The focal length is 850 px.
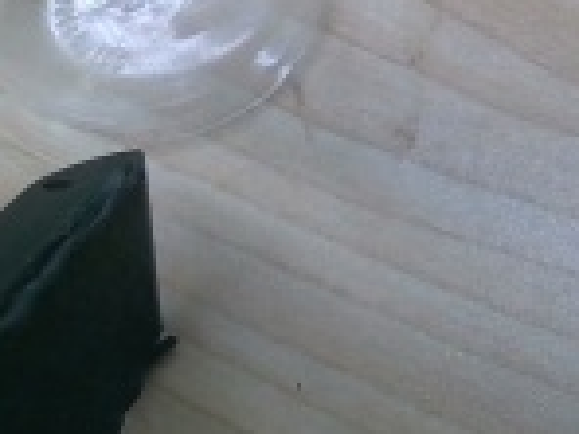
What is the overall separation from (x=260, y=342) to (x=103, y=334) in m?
0.029

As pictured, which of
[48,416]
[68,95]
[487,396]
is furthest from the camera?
[68,95]

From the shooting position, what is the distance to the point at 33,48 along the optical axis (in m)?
0.123

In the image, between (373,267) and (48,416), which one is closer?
(48,416)

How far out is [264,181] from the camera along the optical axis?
11.5 cm

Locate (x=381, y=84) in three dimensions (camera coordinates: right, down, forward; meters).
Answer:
(0.013, -0.019, 0.118)

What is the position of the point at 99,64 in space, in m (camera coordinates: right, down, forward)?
(-0.026, -0.021, 0.121)

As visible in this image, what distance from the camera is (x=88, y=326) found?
7.8 cm

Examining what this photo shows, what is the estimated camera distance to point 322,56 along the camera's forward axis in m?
0.121

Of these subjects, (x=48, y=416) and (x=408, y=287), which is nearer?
(x=48, y=416)

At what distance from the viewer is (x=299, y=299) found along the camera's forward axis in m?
0.108

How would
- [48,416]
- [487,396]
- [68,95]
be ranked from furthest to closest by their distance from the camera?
[68,95]
[487,396]
[48,416]

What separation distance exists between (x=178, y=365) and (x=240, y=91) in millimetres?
38

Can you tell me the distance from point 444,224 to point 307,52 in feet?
0.108

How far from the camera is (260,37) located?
0.122 meters

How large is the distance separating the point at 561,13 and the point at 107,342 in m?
0.079

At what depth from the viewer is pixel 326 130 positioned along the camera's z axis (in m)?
0.116

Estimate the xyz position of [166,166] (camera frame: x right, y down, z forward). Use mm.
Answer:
(-16, -7, 117)

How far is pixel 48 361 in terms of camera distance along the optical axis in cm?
7.2

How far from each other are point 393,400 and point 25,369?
4.7 cm

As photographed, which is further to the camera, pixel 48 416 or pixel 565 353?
pixel 565 353

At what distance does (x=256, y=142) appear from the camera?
117 mm

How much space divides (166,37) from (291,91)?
0.76 inches
